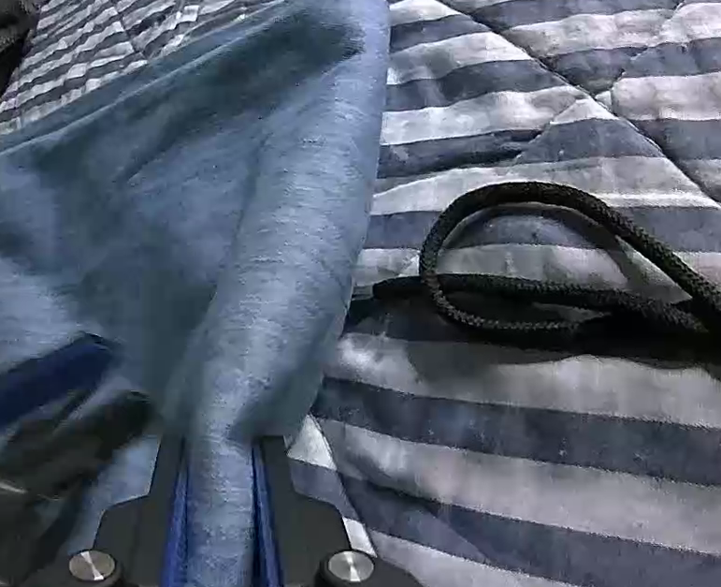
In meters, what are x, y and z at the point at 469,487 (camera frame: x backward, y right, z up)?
(-0.109, 0.023, -0.038)

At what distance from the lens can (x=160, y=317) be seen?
16.1cm

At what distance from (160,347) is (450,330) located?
85mm

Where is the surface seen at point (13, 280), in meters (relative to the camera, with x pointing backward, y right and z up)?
(-0.200, -0.138, 0.005)

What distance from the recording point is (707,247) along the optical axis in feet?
0.324

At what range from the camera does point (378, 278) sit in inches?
5.38

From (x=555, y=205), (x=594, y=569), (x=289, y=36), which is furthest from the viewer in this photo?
(x=289, y=36)

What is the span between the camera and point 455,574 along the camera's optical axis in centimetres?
10.3

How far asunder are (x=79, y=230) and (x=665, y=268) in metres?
0.189

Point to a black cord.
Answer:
[592,265]

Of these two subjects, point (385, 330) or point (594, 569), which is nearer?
point (594, 569)

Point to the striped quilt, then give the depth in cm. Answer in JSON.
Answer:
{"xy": [639, 31], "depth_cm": 11.8}

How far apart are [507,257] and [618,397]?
3.8 cm

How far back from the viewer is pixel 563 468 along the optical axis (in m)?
0.101

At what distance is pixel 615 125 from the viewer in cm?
11.7

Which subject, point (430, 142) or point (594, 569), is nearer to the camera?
point (594, 569)

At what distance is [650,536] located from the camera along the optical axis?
8.8 centimetres

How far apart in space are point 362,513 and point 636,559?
2.35 inches

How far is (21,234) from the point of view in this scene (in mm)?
205

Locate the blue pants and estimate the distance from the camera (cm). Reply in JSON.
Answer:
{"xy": [180, 181], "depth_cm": 17.2}
